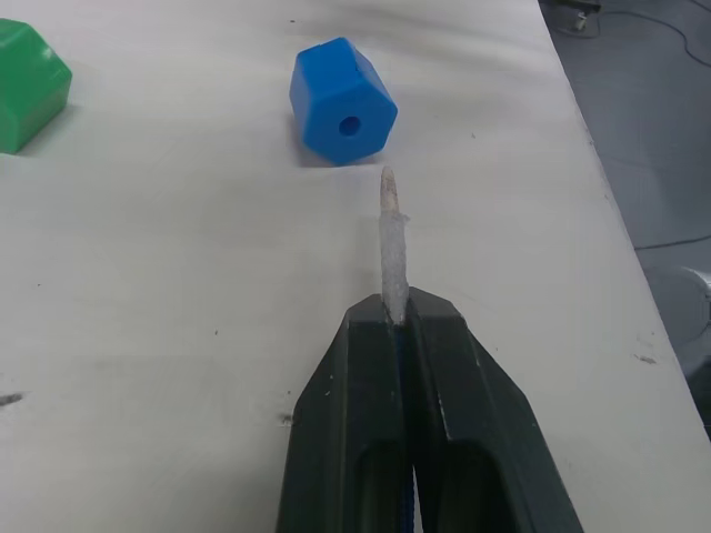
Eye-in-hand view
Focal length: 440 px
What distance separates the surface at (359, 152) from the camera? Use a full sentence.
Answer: The surface at (359, 152) has a depth from the camera of 148 millimetres.
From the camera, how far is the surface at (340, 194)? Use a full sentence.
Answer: The surface at (340, 194) appears at a camera distance of 142 millimetres.
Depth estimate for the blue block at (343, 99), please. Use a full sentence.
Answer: The blue block at (343, 99) appears at a camera distance of 132 millimetres.
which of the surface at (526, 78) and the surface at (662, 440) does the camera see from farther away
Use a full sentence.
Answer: Depth comparison of the surface at (526, 78) and the surface at (662, 440): the farther is the surface at (526, 78).
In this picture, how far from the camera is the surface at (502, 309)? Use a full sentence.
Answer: The distance between the lens and the surface at (502, 309) is 122 millimetres.
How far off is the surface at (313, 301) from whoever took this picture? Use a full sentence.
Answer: Along the camera's viewing axis, the surface at (313, 301) is 115 millimetres out.
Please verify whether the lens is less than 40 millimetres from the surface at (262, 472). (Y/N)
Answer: N.
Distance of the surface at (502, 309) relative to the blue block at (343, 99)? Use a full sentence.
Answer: A straight line from the blue block at (343, 99) to the surface at (502, 309) would be 77 millimetres long.
